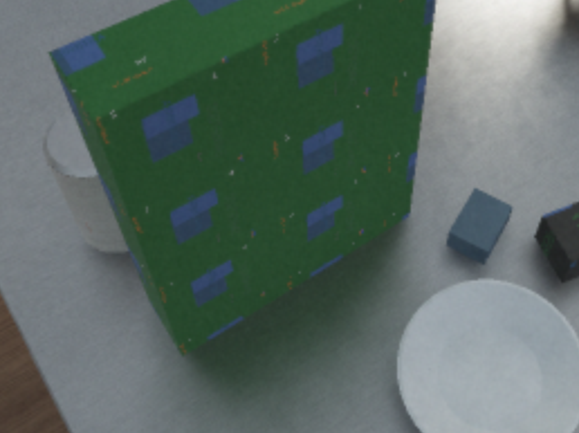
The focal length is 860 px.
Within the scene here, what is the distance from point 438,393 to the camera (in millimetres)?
662

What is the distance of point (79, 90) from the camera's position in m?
0.45

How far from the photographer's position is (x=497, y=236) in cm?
70.9

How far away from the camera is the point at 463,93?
2.663ft

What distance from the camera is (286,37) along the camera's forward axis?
1.527ft

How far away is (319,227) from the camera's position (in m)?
0.66

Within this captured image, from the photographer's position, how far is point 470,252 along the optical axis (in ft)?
2.35

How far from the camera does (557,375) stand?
0.66 metres

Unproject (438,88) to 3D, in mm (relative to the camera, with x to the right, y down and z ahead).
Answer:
(144, -123, 816)

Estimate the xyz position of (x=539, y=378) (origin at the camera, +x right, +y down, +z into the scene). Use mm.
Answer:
(193, 125, 663)

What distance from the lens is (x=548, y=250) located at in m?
0.71

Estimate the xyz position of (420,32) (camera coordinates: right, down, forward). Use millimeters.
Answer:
(83, -117, 535)
